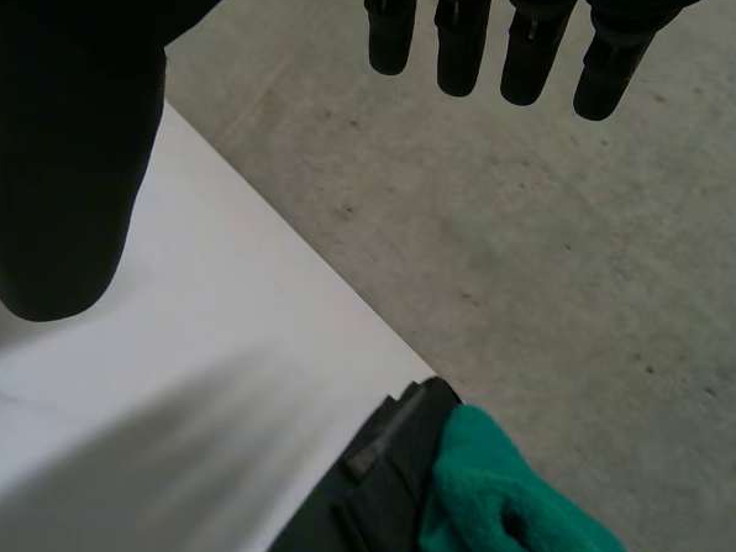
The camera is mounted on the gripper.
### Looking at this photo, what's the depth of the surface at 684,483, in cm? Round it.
64 cm

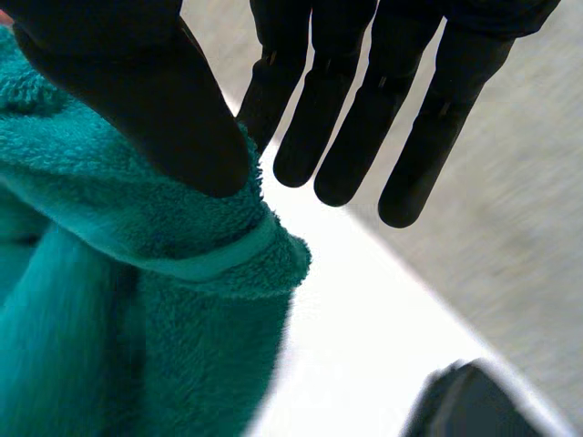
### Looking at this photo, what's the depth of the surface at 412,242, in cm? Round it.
62 cm

